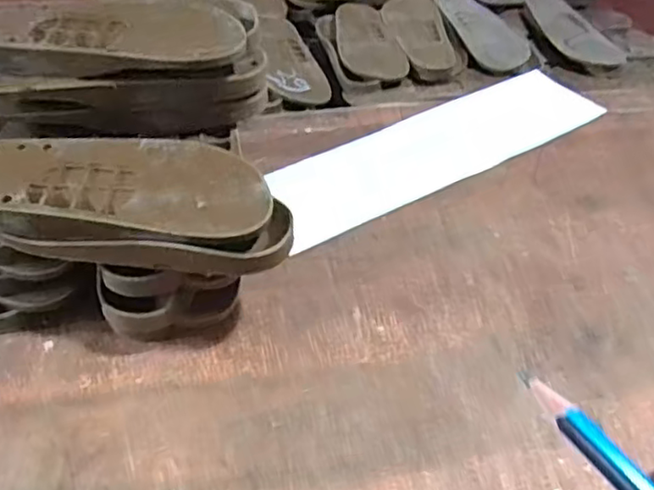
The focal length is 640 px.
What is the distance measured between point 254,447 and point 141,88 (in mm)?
278

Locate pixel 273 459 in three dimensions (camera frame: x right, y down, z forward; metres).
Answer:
(-0.034, 0.137, 0.409)

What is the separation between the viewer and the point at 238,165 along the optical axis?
447mm

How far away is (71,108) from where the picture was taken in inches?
19.42

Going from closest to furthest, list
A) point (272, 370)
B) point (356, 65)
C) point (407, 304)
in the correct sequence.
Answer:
point (272, 370), point (407, 304), point (356, 65)

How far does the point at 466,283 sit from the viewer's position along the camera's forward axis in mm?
519

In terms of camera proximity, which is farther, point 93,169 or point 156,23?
point 156,23

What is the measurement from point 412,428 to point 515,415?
7.0 cm

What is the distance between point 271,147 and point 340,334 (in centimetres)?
23.5

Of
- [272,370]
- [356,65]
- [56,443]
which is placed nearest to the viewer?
[56,443]

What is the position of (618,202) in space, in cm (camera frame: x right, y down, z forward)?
(26.0, -3.8, 59.1)

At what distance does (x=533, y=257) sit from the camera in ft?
1.784

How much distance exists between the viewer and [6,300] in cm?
46.5

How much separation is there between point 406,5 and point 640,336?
0.784m

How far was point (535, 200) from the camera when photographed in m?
0.596

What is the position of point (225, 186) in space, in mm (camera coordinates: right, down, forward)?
(-69, -40, 432)

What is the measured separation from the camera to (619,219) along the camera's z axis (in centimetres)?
57.6

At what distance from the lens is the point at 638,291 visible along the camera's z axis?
1.715ft

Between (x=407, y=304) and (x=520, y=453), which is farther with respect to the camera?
(x=407, y=304)

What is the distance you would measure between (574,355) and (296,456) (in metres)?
0.217

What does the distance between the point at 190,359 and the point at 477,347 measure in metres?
0.209

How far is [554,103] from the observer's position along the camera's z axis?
2.258ft
